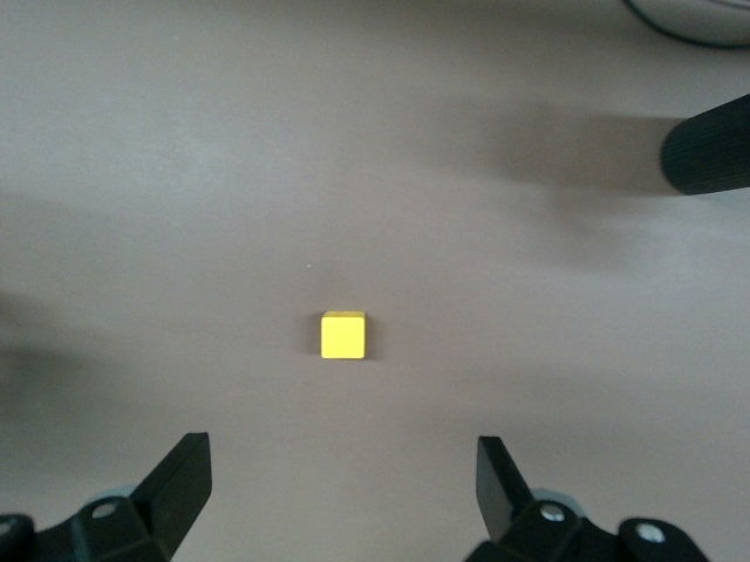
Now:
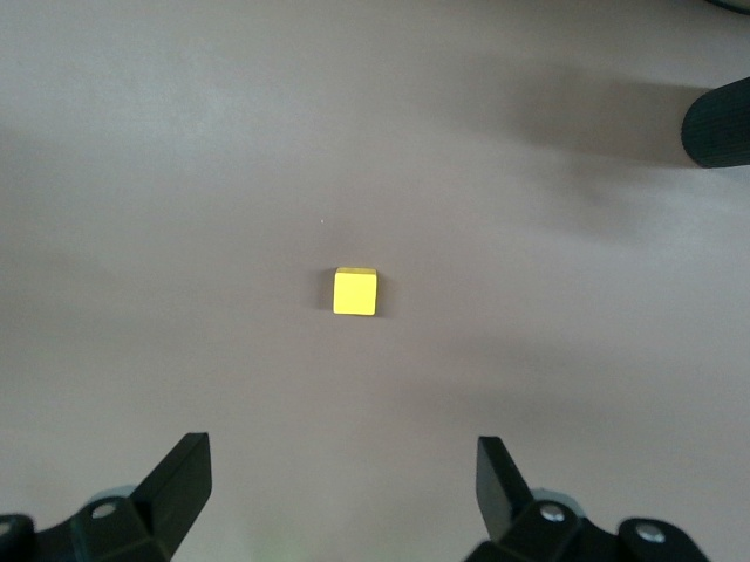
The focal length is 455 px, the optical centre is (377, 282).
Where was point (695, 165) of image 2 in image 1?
[678, 193]
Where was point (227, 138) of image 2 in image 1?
[213, 189]
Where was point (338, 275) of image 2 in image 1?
[324, 320]
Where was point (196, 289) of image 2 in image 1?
[185, 339]
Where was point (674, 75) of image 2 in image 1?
[647, 107]
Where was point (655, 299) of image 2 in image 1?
[652, 328]
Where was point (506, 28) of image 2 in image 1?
[479, 72]
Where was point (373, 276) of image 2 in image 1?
[361, 319]
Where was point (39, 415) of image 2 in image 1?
[26, 476]
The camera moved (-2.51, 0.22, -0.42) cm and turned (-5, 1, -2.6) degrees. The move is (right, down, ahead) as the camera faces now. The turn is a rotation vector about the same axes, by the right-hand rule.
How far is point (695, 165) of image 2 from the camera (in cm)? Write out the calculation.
In image 1: (678, 193)
Lens distortion: small
Corrected for the turn = (678, 193) rotated by (5, -1, 2.6) degrees = (677, 166)
Parallax in x = 677 - 695 = -18 px
Pixels from centre = 677 - 377 = 300 px
Depth = (focal length * move right - pixels from centre * move ahead) / parallax = (455 * (-2.51) - 300 * (-0.42)) / (-18) = (-1142.05 - (-126)) / (-18) = -1016.05 / (-18) = 56.4 cm
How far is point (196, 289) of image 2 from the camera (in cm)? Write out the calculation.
In image 1: (185, 339)
Lens distortion: small
Corrected for the turn = (185, 339) rotated by (5, -1, 2.6) degrees = (175, 290)
Parallax in x = 175 - 196 = -21 px
Pixels from centre = 175 - 377 = -202 px
Depth = (focal length * move right - pixels from centre * move ahead) / parallax = (455 * (-2.51) - (-202) * (-0.42)) / (-21) = (-1142.05 - 84.84) / (-21) = -1226.89 / (-21) = 58.4 cm
